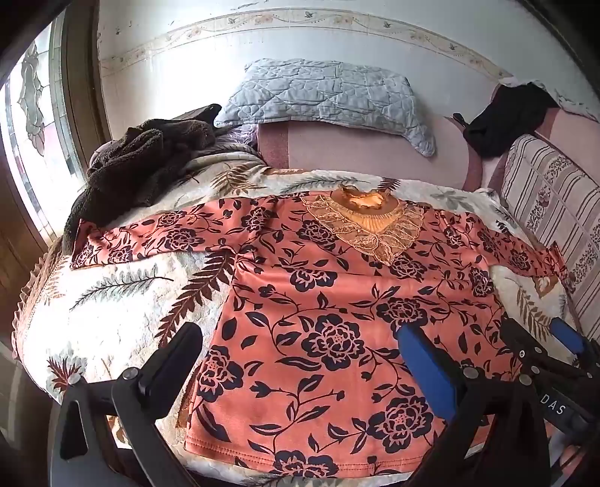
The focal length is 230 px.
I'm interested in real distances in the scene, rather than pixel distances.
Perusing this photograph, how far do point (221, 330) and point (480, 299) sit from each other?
0.41 metres

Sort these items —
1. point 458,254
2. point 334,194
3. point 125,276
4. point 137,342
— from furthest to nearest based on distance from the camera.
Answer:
point 334,194, point 458,254, point 125,276, point 137,342

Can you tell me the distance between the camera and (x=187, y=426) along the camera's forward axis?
174 millimetres

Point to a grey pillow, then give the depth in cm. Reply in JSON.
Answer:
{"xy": [322, 94], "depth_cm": 47.9}

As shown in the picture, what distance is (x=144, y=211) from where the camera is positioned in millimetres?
455

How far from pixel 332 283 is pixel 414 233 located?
0.24 meters

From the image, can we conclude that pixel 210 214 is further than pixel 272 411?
Yes

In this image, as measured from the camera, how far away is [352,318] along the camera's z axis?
27.2 cm

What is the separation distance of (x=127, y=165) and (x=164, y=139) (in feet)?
0.53

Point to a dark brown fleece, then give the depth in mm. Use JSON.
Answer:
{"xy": [143, 157], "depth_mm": 437}

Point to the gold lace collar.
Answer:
(367, 224)

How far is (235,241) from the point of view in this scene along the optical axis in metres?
0.36

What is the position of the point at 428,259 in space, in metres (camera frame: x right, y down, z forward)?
(0.238, 0.004, 0.375)

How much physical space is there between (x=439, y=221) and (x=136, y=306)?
2.023ft

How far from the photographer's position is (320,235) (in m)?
0.41

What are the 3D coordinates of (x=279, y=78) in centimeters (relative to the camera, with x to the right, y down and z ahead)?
(-5.5, -51.3, 51.0)

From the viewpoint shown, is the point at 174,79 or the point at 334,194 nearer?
the point at 334,194

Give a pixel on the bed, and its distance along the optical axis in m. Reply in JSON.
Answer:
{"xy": [113, 318], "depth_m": 0.257}

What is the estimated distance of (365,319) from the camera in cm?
27.0

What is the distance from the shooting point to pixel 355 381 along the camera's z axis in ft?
0.74

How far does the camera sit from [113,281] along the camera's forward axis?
0.31 meters
